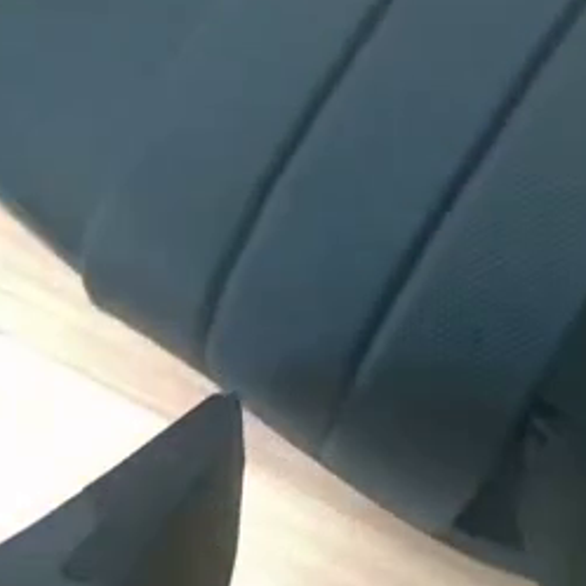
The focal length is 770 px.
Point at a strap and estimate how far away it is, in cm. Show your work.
Pixel: (488, 3)
Endpoints: (324, 106), (455, 188)
Size in the image = sqrt((455 - 324)^2 + (188 - 106)^2) = 155 px
True size ≈ 2.2 cm
Distance from the camera = focal length * true size / size in the image = 770 * 2.2 / 155 = 10.9 cm
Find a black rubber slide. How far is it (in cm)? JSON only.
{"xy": [549, 264], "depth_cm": 9.8}
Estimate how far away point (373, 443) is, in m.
0.107
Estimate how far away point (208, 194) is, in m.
0.110
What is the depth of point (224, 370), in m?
0.113
